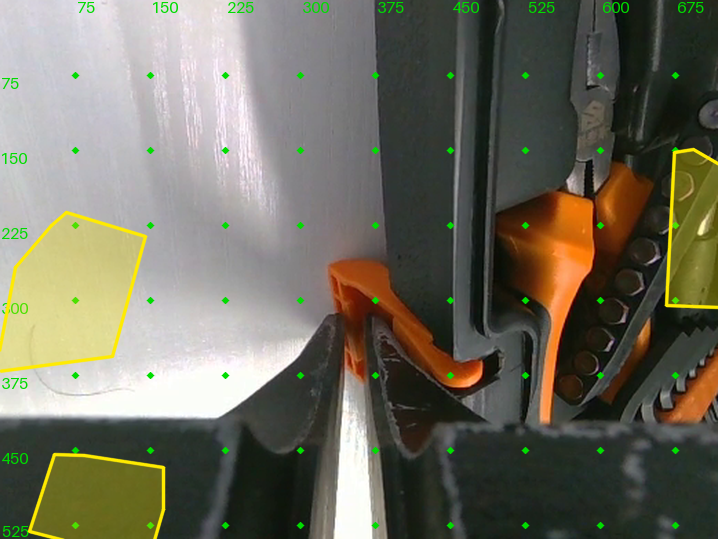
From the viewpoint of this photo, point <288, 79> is 12.3 cm away.
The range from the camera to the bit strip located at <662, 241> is 13.4 cm.
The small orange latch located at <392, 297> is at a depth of 13.3 cm.
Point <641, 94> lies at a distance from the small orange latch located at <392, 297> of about 7.6 cm.
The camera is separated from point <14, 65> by 10.3 cm.
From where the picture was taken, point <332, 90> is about 12.8 cm away.
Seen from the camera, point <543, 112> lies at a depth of 11.3 cm.
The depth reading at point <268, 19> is 11.6 cm.
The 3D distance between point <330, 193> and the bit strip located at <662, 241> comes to 8.5 cm.
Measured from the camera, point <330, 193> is 13.9 cm away.
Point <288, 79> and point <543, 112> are 5.7 cm apart.
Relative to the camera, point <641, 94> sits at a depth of 12.6 cm.
